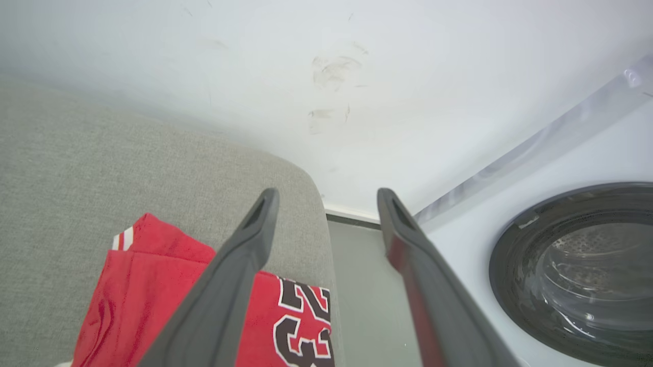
the washing machine at (571, 270) camera depth:
677 millimeters.
the spot at (592, 192) camera depth:
573 millimeters.
the spot at (101, 189) camera depth:
233 millimeters.
